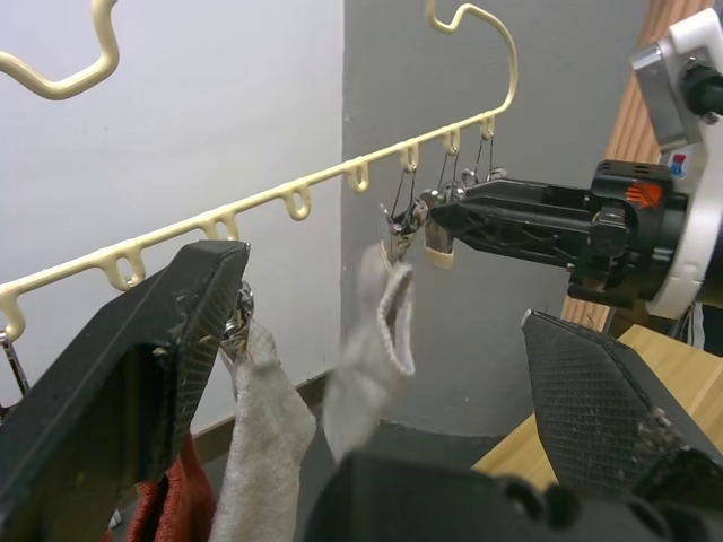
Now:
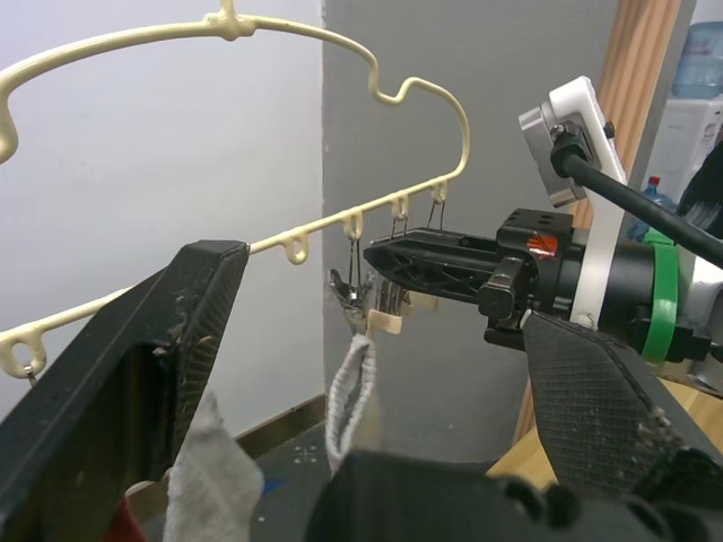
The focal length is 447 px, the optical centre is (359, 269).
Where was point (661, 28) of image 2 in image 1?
out of view
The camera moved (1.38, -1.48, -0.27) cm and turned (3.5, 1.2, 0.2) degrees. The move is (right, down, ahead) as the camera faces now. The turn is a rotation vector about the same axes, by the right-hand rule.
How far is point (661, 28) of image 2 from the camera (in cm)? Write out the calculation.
In image 1: out of view, so can't triangulate
Depth by eye ≈ 46.8 cm
